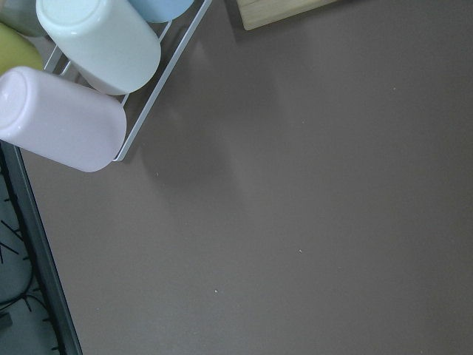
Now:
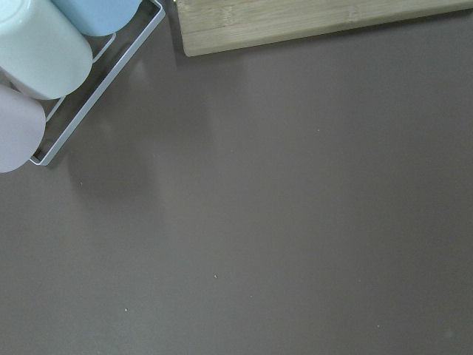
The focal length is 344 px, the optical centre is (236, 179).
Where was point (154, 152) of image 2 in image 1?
[224, 134]
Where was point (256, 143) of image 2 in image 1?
[328, 110]
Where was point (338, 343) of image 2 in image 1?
[434, 306]
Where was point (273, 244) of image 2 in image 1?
[357, 213]
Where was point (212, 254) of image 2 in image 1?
[294, 228]
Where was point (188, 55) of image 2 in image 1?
[247, 28]
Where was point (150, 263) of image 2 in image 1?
[233, 244]
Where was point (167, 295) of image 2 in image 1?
[254, 273]
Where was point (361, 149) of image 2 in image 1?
[444, 103]
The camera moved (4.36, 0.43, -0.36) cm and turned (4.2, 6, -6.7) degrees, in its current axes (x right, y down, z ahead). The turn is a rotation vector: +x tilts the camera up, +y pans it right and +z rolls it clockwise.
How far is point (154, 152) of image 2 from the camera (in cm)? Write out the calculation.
Same point in image 1: (224, 134)
Lens distortion: small
Without the rotation = (224, 134) rotated by (-4.2, -6, 6.7) degrees = (192, 156)
Disparity in x = 192 - 154 = 38 px
Pixels from centre = 192 - 236 = -44 px
Depth = (focal length * move right - pixels from centre * move ahead) / disparity = (344 * 4.36 - (-44) * (-0.36)) / 38 = (1499.84 - 15.84) / 38 = 1484 / 38 = 39.1 cm
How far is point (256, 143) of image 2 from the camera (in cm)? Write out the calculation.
Same point in image 1: (328, 110)
Lens distortion: small
Without the rotation = (328, 110) rotated by (-4.2, -6, 6.7) degrees = (295, 146)
Disparity in x = 295 - 256 = 39 px
Pixels from centre = 295 - 236 = 59 px
Depth = (focal length * move right - pixels from centre * move ahead) / disparity = (344 * 4.36 - 59 * (-0.36)) / 39 = (1499.84 - (-21.24)) / 39 = 1521.08 / 39 = 39.0 cm
